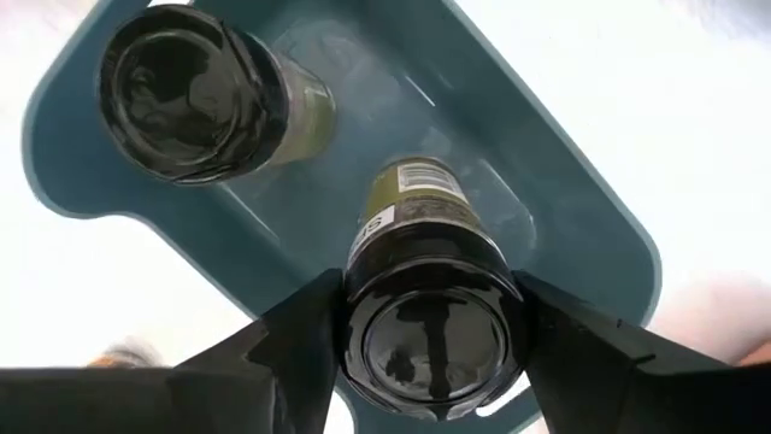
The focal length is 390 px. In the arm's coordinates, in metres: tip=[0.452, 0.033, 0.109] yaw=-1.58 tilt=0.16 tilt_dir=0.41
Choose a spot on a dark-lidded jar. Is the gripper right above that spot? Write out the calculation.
Dark-lidded jar: at (433, 318)
Spot straight below the gripper: (428, 286)
Error right in the image ≈ 0.000 m
Error up in the image ≈ 0.002 m
Image right, in the arm's axes = (cos(yaw), sin(yaw)) = (cos(-1.58), sin(-1.58)) = (-0.009, -1.000)
Image up, in the arm's axes = (-sin(yaw), cos(yaw)) = (1.000, -0.009)
Move = error right * image right + error up * image up = 0.000 * (-0.009, -1.000) + 0.002 * (1.000, -0.009) = (0.002, 0.000) m
New position = tip + move = (0.452, 0.033) + (0.002, 0.000) = (0.454, 0.033) m
Length of the move = sqrt(0.002^2 + 0.000^2) = 0.002 m
Lined up (within 0.02 m)? 0.002 < 0.02, so yes
